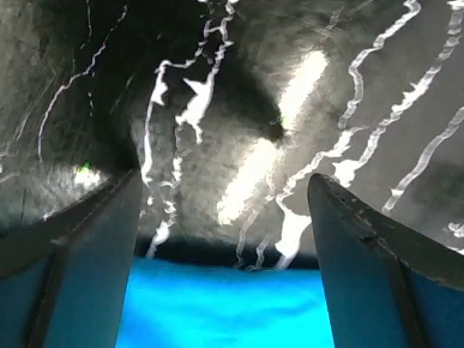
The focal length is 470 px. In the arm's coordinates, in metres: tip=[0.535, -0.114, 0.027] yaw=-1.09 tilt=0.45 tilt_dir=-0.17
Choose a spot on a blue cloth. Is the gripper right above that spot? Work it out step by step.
Blue cloth: pixel (209, 335)
Where the gripper would land: (216, 163)
Offset right in the picture ≈ -0.005 m
Offset up in the picture ≈ -0.082 m
Picture right, in the arm's axes = (cos(yaw), sin(yaw)) = (cos(-1.09), sin(-1.09)) = (0.462, -0.887)
Picture up, in the arm's axes = (-sin(yaw), cos(yaw)) = (0.887, 0.462)
Move = offset right × picture right + offset up × picture up = -0.005 × (0.462, -0.887) + (-0.082) × (0.887, 0.462) = (-0.075, -0.033) m
Goal = tip + move = (0.535, -0.114) + (-0.075, -0.033) = (0.460, -0.147) m
Length of the move = √((-0.075)² + (-0.033)²) = 0.082 m
Lined up (within 0.02 m)? 0.082 ≥ 0.02, so no
